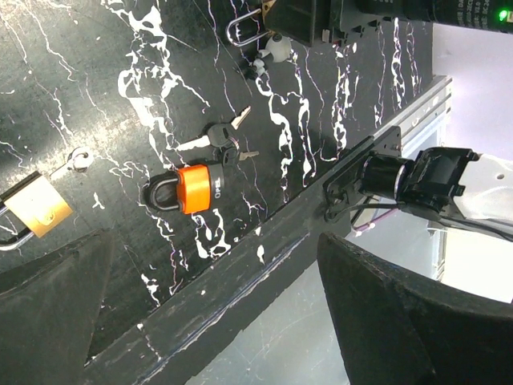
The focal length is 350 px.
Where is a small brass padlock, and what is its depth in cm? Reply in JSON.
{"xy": [37, 204], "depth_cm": 24.4}
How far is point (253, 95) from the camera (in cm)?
35.9
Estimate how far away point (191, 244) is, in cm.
35.8
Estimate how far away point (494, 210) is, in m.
0.377
